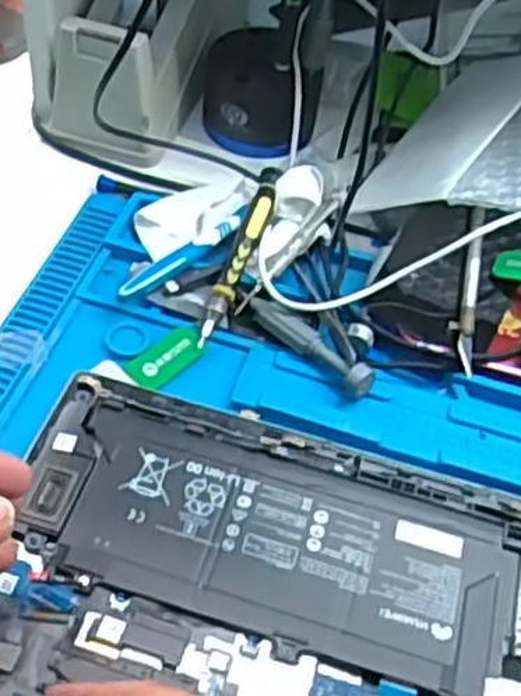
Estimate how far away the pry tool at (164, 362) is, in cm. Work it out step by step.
Edge pixels: (134, 381), (198, 333)
True span across the view ≈ 4.3 cm
Span in the image = sqrt((198 - 134)^2 + (381 - 333)^2) = 80 px
Focal length ≈ 900 px
Distance = focal length * true span / span in the image = 900 * 4.3 / 80 = 48.4 cm
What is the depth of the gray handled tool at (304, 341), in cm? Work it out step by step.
Edge pixels: (251, 299), (369, 389)
True span across the view ≈ 8.0 cm
Span in the image = sqrt((369 - 251)^2 + (389 - 299)^2) = 148 px
Distance = focal length * true span / span in the image = 900 * 8.0 / 148 = 48.6 cm
